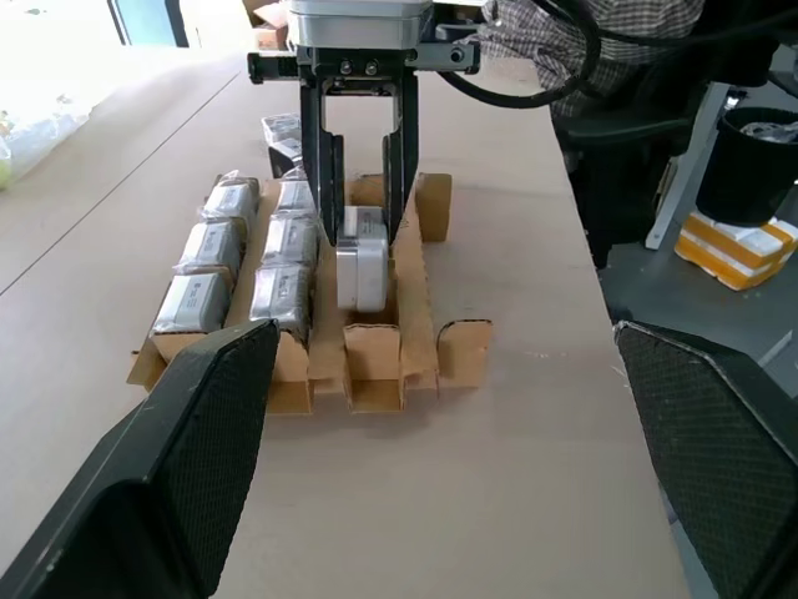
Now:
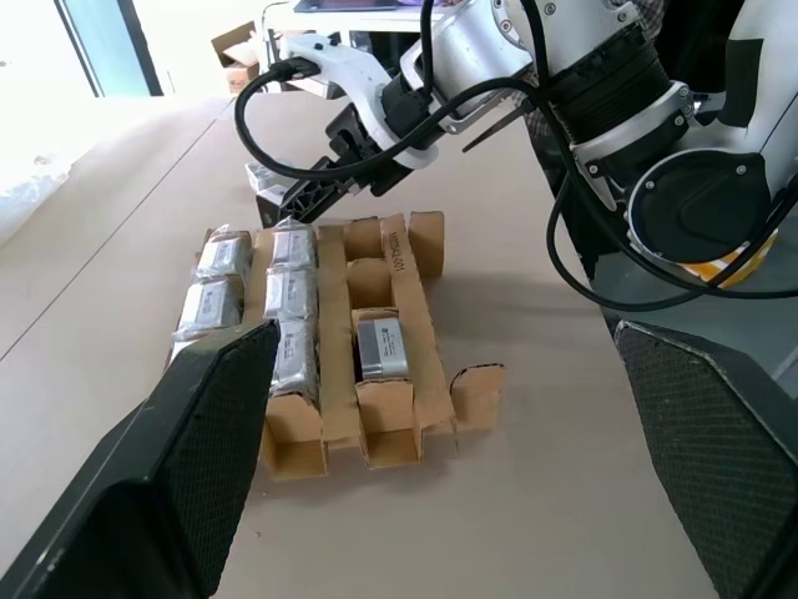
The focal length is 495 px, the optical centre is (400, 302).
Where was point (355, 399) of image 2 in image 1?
[343, 343]
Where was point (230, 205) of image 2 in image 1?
[243, 155]
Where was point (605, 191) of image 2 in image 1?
moved
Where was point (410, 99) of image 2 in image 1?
moved
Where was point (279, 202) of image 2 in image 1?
[291, 155]
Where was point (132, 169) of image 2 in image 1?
[152, 115]
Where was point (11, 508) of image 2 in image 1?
[11, 419]
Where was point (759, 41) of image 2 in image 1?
moved
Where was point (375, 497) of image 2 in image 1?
[356, 439]
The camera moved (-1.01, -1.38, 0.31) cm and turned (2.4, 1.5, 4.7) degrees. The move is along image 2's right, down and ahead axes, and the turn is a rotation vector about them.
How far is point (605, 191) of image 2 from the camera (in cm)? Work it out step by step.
Match in image 1: it moved, so can't triangulate
Depth by eye ≈ 27.1 cm
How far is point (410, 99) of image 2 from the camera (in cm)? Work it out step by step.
Match in image 1: it moved, so can't triangulate
Depth by eye ≈ 27.3 cm
